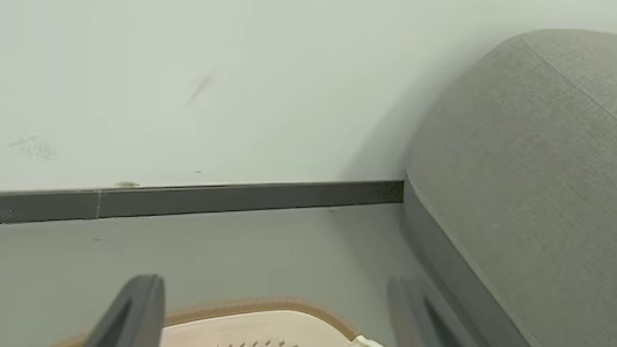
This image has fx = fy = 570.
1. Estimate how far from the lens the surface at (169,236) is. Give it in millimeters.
roughly 688 mm
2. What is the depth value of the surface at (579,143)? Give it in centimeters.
roughly 55.6 cm
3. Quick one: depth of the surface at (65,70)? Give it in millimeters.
roughly 539 mm
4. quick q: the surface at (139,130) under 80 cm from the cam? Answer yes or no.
yes
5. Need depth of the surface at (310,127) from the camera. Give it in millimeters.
roughly 719 mm
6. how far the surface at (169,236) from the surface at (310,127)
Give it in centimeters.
roughly 21.9 cm
